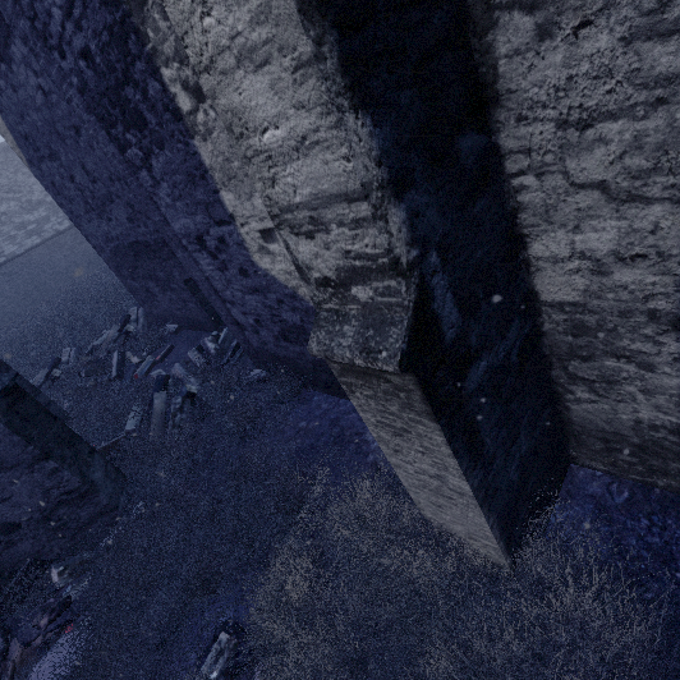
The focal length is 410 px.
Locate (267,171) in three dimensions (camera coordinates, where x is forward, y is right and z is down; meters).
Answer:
(1.70, -0.30, -0.71)

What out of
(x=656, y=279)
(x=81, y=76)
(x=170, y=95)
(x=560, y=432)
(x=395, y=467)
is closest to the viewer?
(x=656, y=279)

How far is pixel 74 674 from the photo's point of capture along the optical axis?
3638mm

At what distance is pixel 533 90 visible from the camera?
179 cm

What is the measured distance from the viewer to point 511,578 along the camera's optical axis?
2.79 m

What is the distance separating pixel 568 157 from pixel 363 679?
125 inches

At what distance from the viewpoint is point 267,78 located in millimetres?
1391

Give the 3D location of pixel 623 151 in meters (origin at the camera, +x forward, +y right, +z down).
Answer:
(1.73, 1.26, -0.84)

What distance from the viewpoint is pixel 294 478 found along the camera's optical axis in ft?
13.8

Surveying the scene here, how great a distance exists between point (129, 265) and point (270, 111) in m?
9.10

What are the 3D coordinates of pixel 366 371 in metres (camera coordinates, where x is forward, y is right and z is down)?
(2.03, 0.13, 0.15)

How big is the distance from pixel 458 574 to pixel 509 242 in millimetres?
2252

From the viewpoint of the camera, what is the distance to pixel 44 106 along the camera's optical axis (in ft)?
21.7

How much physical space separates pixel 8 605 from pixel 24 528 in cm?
75

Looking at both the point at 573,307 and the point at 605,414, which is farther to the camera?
the point at 605,414

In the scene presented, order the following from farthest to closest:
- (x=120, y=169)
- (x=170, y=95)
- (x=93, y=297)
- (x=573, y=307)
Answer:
(x=93, y=297)
(x=120, y=169)
(x=170, y=95)
(x=573, y=307)

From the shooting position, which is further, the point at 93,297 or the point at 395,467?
the point at 93,297

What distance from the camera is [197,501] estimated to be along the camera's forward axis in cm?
455

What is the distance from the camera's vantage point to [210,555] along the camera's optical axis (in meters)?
3.88

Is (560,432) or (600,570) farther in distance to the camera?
(560,432)

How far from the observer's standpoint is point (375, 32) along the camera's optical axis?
4.57 feet

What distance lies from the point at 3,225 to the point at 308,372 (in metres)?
28.6

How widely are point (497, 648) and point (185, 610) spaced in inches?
101
